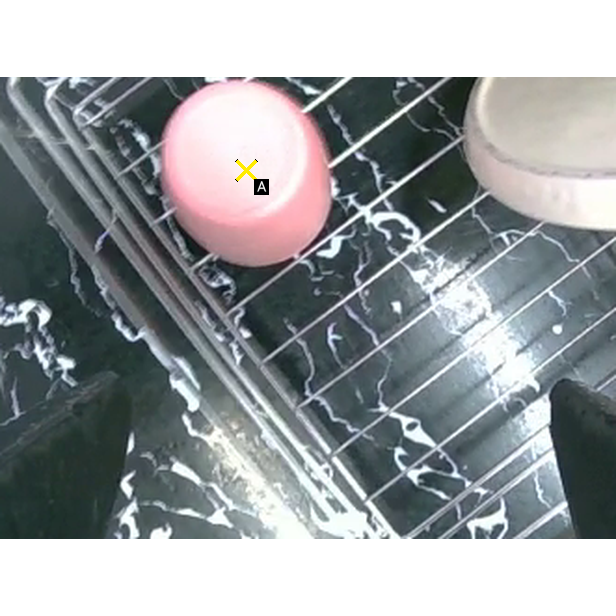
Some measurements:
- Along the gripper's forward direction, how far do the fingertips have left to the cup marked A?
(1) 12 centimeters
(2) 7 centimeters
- 1
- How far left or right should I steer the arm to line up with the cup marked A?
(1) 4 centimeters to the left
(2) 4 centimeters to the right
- 1
